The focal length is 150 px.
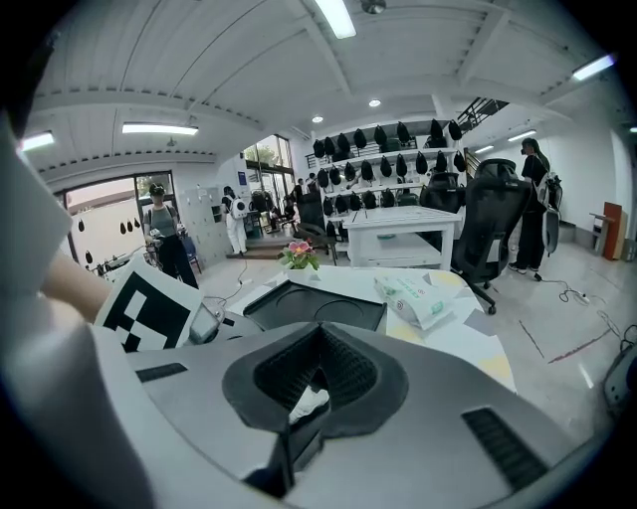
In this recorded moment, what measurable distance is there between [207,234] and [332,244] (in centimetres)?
312.3

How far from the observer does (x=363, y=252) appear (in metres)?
0.92

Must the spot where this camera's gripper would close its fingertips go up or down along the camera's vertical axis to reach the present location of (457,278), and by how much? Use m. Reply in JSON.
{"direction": "down", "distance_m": 0.031}

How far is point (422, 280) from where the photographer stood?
35.2 centimetres

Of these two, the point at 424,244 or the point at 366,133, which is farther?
the point at 366,133

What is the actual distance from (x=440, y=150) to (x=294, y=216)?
4907mm

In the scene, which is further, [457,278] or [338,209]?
[338,209]

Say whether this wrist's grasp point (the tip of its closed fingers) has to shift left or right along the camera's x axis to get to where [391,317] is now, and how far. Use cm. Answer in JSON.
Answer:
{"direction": "right", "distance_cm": 16.4}

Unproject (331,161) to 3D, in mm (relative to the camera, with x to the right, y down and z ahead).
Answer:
(191, -1306, 2045)

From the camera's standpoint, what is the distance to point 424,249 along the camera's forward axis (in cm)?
79.5

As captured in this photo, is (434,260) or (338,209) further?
(338,209)

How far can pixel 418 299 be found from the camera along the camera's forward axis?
0.907 feet

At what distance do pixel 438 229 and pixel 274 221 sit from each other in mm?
5306

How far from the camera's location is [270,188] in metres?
5.51

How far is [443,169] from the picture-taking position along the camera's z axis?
1388 mm

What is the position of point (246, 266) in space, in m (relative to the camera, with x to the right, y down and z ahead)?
(-1.437, 0.339, 2.817)

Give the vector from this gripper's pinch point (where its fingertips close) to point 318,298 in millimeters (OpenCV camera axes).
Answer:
(7, 41, 177)

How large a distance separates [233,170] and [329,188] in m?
3.87

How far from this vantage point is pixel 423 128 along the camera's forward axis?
4.757 feet

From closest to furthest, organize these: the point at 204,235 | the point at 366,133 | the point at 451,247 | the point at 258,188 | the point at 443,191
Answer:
1. the point at 451,247
2. the point at 443,191
3. the point at 366,133
4. the point at 204,235
5. the point at 258,188

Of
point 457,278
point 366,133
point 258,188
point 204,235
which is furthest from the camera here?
point 258,188

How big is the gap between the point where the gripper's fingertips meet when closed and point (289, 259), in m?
0.35

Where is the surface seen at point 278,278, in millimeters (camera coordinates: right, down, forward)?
(-158, 113, 568)

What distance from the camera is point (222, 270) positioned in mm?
2857

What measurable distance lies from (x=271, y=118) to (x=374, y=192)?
2640 millimetres

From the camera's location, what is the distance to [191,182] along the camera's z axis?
3.01 m

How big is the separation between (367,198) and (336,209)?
45.9cm
